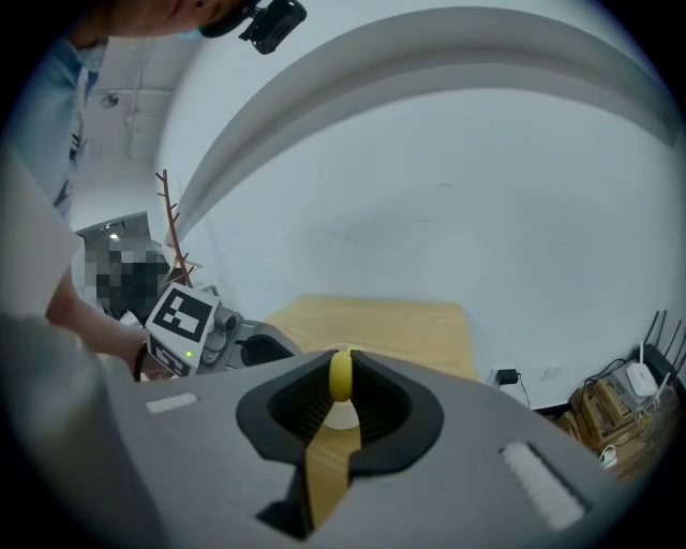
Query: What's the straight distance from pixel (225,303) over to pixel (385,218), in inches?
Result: About 59.7 in.
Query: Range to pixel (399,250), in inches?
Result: About 17.6 in.
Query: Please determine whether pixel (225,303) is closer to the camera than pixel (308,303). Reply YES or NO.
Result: NO.
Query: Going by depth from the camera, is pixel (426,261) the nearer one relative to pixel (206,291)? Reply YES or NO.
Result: YES.
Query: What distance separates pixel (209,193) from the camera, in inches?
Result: About 32.6 in.
